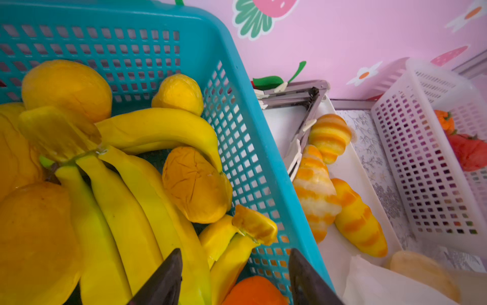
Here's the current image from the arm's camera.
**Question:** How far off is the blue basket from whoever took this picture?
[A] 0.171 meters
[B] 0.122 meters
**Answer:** A

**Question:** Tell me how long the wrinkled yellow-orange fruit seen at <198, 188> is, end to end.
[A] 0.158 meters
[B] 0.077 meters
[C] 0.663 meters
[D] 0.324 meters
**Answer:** B

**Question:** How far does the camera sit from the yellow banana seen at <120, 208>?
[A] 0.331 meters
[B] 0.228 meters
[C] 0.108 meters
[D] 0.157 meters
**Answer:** D

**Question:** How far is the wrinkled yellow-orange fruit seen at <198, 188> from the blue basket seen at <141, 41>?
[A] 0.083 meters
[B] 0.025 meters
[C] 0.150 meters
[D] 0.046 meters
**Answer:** C

